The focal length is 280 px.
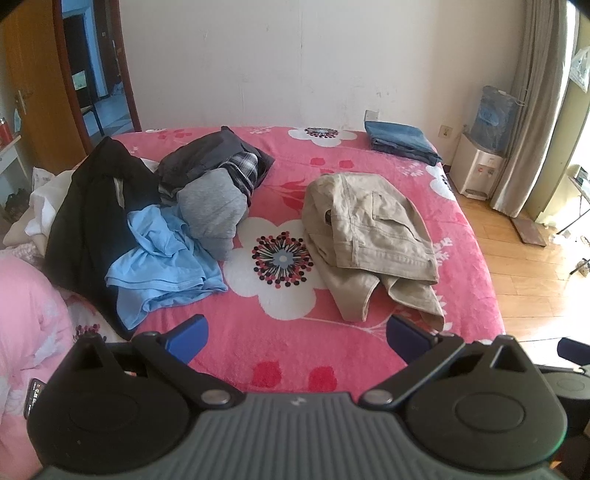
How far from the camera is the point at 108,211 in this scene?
0.479 meters

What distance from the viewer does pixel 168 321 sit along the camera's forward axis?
0.466 meters

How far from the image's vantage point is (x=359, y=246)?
49.3 centimetres

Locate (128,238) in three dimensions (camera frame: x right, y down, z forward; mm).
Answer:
(-342, -28, 478)

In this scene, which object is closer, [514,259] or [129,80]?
[514,259]

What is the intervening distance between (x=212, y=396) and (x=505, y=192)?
74.58 inches

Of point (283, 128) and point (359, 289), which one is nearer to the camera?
point (359, 289)

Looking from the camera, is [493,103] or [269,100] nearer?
[493,103]

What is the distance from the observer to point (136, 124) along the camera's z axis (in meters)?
1.827

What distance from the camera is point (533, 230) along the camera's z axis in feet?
4.418

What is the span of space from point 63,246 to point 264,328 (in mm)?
462

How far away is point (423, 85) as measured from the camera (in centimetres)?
131.4

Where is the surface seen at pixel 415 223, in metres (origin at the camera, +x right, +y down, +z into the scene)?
(0.269, -0.067, 0.589)

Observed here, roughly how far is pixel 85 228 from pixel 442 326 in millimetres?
727

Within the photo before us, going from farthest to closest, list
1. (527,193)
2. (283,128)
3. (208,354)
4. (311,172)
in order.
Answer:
(527,193) → (283,128) → (311,172) → (208,354)

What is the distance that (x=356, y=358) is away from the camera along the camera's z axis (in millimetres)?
430

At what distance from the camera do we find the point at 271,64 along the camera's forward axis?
55.32 inches

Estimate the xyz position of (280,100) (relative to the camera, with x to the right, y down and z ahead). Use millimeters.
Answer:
(-117, -979, 1583)

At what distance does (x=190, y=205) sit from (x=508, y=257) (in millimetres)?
1568

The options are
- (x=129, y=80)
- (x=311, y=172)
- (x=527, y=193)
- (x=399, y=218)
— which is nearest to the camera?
(x=399, y=218)

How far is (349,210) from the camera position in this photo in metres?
0.530

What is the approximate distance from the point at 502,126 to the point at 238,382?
175.0 centimetres

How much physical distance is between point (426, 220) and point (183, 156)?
0.663 metres
